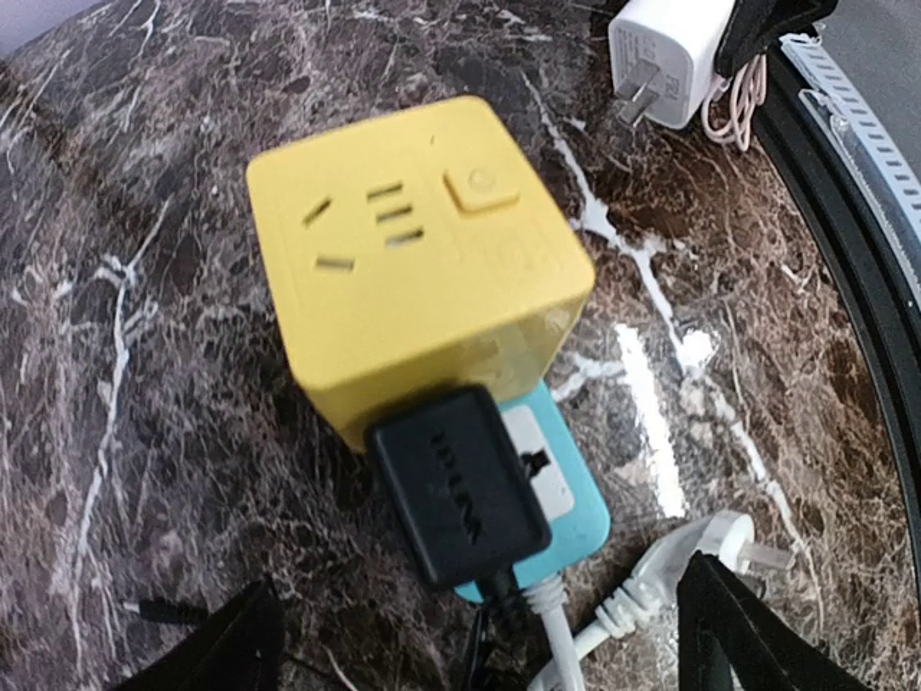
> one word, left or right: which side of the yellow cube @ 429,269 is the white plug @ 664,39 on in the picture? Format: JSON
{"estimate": "right"}
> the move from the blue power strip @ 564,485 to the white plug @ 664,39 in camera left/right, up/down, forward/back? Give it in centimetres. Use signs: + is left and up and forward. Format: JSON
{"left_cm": -2.3, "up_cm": 11.7, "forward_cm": -3.0}
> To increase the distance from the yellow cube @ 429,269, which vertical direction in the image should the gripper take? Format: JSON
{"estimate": "down"}
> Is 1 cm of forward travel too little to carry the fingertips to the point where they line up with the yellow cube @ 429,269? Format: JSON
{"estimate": true}
